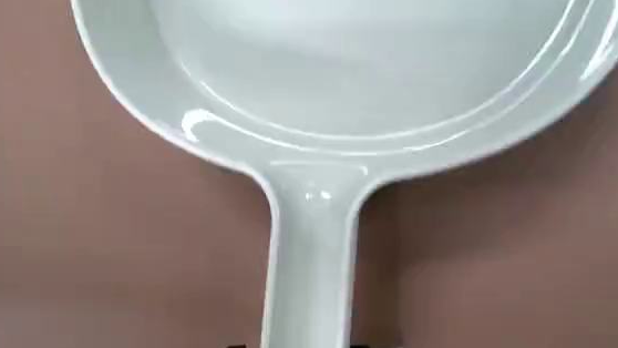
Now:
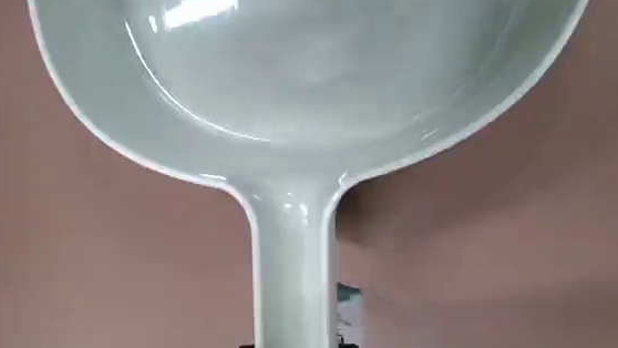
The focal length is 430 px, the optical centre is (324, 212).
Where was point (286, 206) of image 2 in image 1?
moved
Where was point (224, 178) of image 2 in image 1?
moved
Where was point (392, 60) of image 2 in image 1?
out of view
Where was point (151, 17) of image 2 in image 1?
out of view
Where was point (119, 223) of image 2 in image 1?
out of view
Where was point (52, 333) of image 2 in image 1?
out of view
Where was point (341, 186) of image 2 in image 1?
moved
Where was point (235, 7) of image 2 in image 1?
out of view
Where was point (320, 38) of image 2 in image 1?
out of view
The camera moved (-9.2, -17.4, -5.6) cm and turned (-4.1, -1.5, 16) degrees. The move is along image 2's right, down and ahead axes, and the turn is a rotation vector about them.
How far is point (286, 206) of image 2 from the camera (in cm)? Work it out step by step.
Match in image 1: it moved, so can't triangulate
Depth by eye: about 15.5 cm
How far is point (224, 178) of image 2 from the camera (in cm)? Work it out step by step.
Match in image 1: it moved, so can't triangulate
Depth by eye: about 15.6 cm
